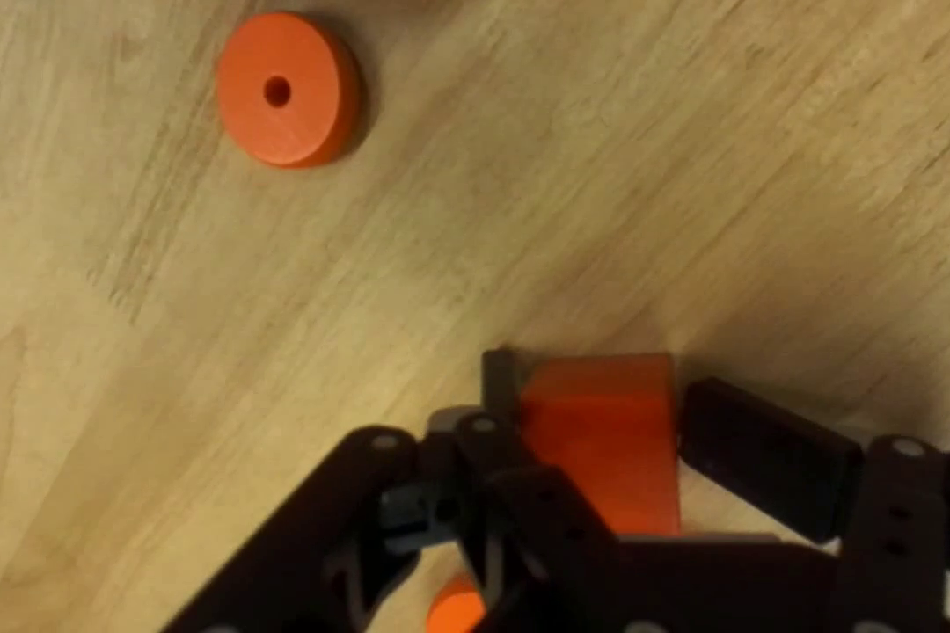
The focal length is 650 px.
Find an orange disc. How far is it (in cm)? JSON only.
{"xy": [288, 84], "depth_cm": 16.1}
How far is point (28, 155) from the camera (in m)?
0.20
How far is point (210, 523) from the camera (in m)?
0.21
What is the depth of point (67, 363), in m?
0.21
